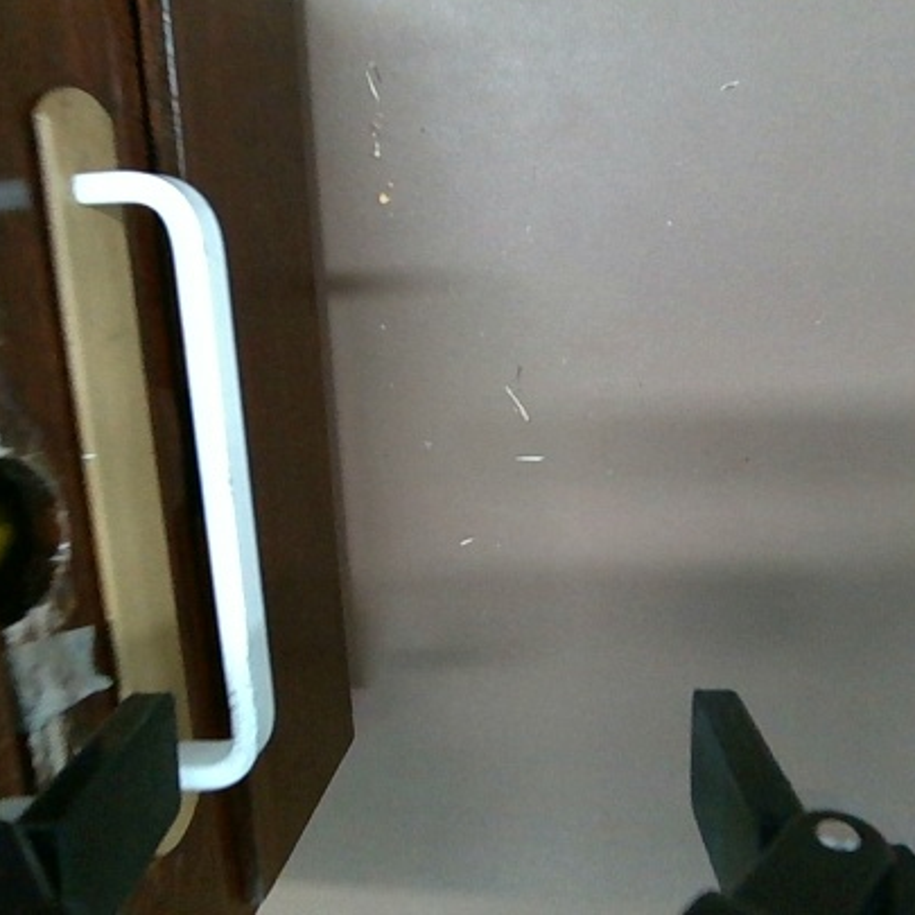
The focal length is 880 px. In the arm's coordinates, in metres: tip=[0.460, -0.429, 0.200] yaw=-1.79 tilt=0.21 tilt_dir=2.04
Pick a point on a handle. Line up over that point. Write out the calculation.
Handle: at (215, 767)
Spot straight below the gripper: (547, 420)
Error right in the image ≈ -0.072 m
Error up in the image ≈ -0.053 m
Image right, in the arm's axes = (cos(yaw), sin(yaw)) = (cos(-1.79), sin(-1.79)) = (-0.217, -0.976)
Image up, in the arm's axes = (-sin(yaw), cos(yaw)) = (0.976, -0.217)
Move = error right × image right + error up × image up = -0.072 × (-0.217, -0.976) + (-0.053) × (0.976, -0.217) = (-0.036, 0.082) m
Target = tip + move = (0.460, -0.429) + (-0.036, 0.082) = (0.424, -0.347) m
Distance to move = √((-0.036)² + 0.082²) = 0.090 m
Lined up already (within 0.02 m)? 0.090 ≥ 0.02, so no
